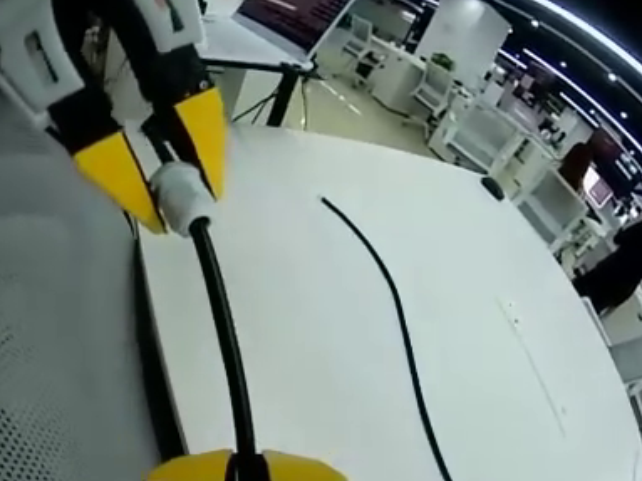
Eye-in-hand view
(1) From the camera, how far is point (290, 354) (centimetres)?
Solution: 33.3 centimetres
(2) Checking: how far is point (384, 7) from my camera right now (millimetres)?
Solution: 5303 millimetres
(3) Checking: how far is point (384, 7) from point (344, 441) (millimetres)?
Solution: 6779 millimetres
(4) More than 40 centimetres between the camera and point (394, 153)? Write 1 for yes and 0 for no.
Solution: 1
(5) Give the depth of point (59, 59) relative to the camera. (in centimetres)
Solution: 9.0 centimetres
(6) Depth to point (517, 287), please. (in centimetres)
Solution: 68.9 centimetres
